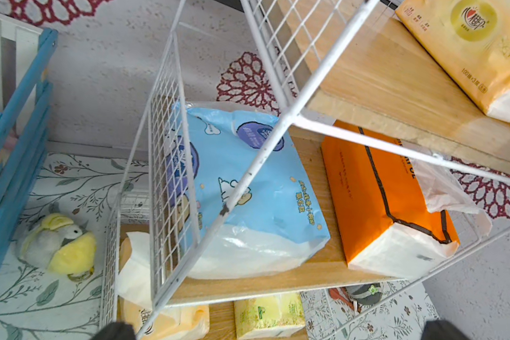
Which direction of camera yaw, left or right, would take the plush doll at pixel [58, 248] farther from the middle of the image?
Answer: right
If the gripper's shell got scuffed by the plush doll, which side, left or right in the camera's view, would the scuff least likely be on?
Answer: right
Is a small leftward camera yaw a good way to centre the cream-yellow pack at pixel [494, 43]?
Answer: no
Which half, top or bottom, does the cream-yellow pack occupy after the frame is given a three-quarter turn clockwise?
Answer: top
